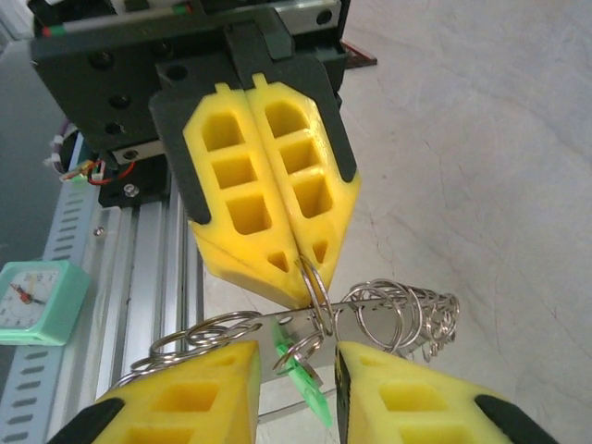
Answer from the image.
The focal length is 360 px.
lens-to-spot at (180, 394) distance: 7 centimetres
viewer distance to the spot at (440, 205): 32 centimetres
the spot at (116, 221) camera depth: 35 centimetres
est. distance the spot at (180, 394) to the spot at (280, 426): 19 centimetres
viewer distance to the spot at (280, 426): 24 centimetres
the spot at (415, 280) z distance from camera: 28 centimetres
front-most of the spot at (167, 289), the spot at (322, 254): The spot at (322, 254)
